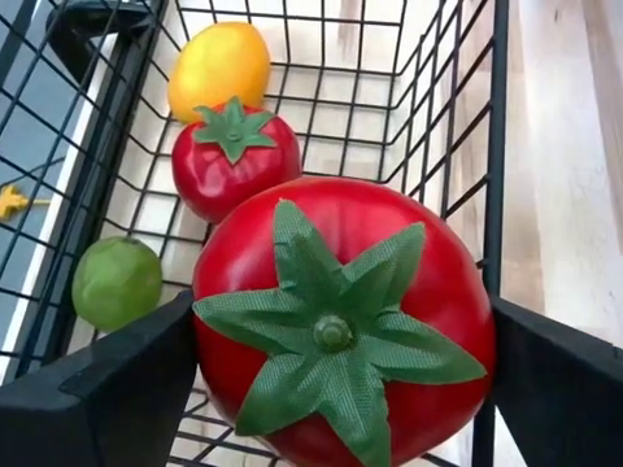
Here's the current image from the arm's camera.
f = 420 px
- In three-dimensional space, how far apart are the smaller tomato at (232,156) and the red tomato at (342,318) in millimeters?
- Roughly 146 mm.
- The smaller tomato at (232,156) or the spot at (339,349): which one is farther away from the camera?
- The smaller tomato at (232,156), by depth.
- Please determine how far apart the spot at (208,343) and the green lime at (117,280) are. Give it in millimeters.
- approx 149 mm
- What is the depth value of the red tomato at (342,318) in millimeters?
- Somewhere near 76 mm.
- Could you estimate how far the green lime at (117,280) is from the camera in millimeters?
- I'd say 213 mm.
